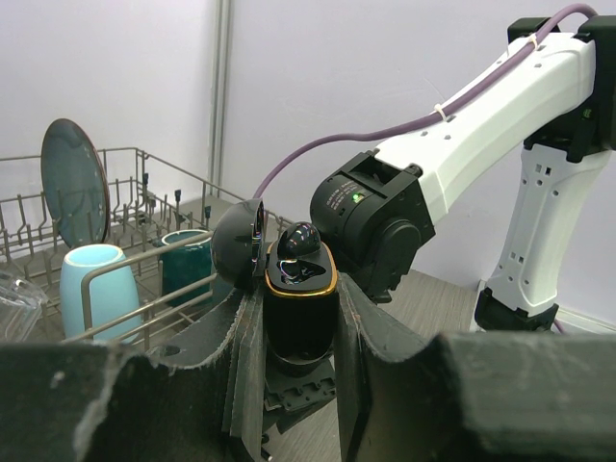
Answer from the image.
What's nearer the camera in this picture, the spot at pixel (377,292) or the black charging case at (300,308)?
The black charging case at (300,308), it seems.
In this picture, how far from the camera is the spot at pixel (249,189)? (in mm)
Roughly 1007 mm from the viewpoint.
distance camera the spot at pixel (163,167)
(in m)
Its depth is about 0.888 m.
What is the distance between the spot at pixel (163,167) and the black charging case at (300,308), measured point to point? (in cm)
Straight line: 86.4 cm.
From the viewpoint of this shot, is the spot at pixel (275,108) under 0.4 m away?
No
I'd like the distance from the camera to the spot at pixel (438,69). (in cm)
It's about 70.7 cm away.
